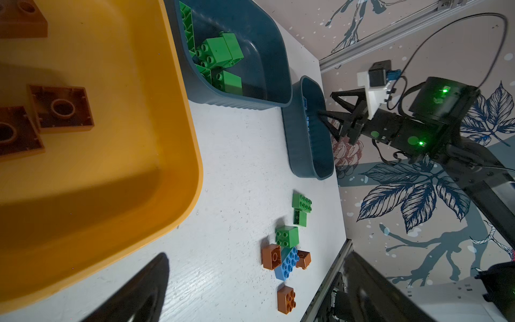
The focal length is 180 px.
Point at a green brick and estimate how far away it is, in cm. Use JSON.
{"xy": [301, 204], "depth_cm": 44.0}
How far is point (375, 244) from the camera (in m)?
0.725
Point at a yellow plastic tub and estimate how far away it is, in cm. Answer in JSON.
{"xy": [92, 198], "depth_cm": 16.5}
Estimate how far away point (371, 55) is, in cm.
69.2
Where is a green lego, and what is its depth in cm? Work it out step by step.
Location: (287, 233)
Endpoints: (275, 237), (298, 236)
Span in the image = sqrt((298 - 275)^2 + (237 - 236)^2) = 23 px
Real span ≈ 4.7 cm
Distance = focal length * real span / span in the image = 180 * 4.7 / 23 = 36.8 cm
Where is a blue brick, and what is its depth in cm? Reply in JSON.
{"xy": [288, 253], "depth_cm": 37.5}
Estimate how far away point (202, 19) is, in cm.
29.1
